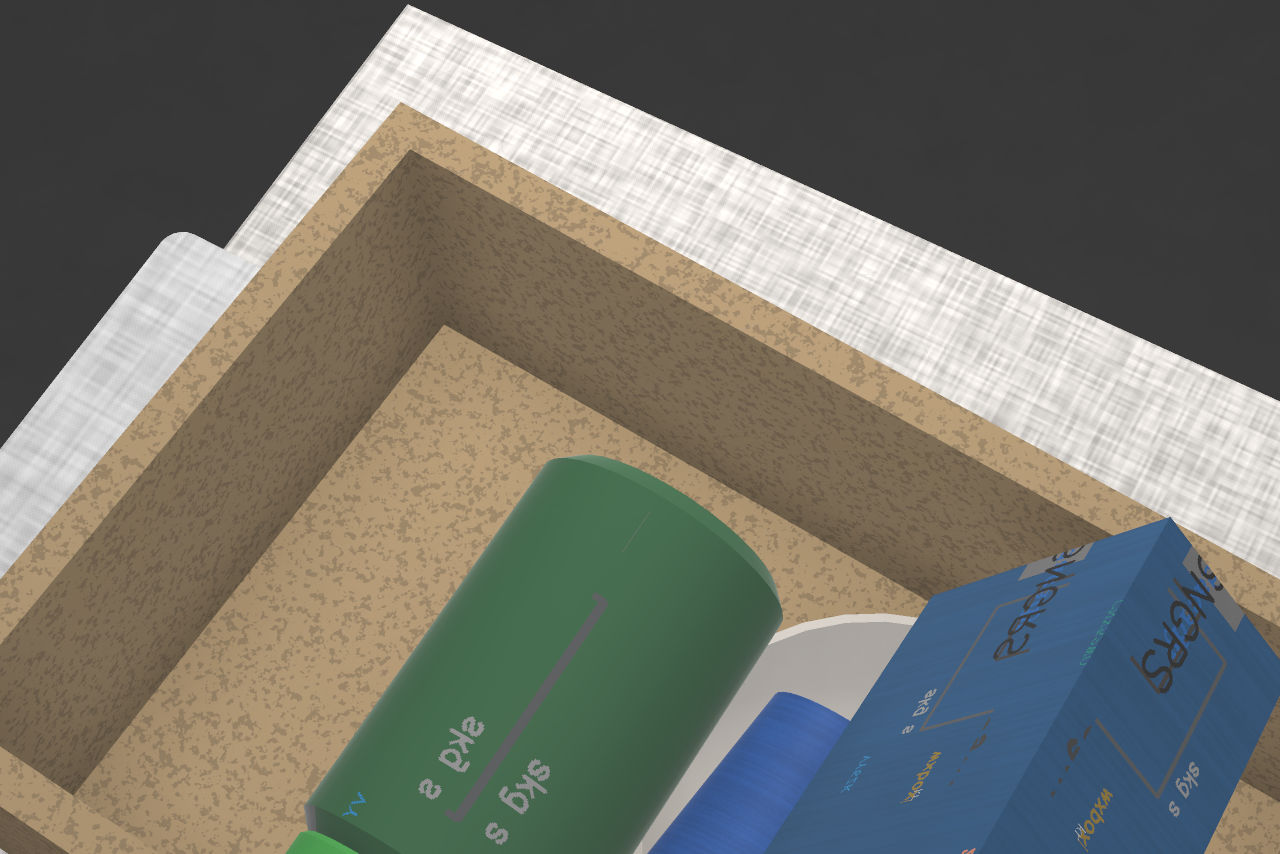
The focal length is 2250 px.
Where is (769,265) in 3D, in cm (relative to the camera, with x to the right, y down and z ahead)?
(5.0, -6.2, 86.0)

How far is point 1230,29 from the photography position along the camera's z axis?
2.035 metres

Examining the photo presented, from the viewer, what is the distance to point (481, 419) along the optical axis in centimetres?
82.9

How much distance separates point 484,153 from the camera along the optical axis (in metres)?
0.742

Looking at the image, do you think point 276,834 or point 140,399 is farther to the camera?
point 140,399

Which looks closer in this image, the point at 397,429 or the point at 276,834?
the point at 276,834

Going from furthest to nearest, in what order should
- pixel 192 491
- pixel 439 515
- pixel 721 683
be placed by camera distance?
pixel 439 515 → pixel 192 491 → pixel 721 683

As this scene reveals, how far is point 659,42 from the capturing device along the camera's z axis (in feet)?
6.693

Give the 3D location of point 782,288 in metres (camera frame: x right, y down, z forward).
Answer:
(0.054, -0.053, 0.855)

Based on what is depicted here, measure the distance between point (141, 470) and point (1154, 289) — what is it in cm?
136.3

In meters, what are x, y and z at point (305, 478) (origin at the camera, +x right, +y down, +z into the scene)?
(-0.120, 0.018, 0.805)

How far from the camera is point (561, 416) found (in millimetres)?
829

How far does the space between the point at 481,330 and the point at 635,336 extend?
9.3 centimetres

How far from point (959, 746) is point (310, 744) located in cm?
26.6

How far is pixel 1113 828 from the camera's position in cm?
57.4

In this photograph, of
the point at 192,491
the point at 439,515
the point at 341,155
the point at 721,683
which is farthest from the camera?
the point at 341,155

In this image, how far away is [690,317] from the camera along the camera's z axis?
72.2 centimetres

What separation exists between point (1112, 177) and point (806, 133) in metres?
0.270

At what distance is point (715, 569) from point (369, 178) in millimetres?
197

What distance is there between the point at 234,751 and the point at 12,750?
0.087 meters

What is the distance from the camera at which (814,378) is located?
706mm

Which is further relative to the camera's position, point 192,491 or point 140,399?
point 140,399

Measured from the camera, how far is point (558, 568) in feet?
2.045
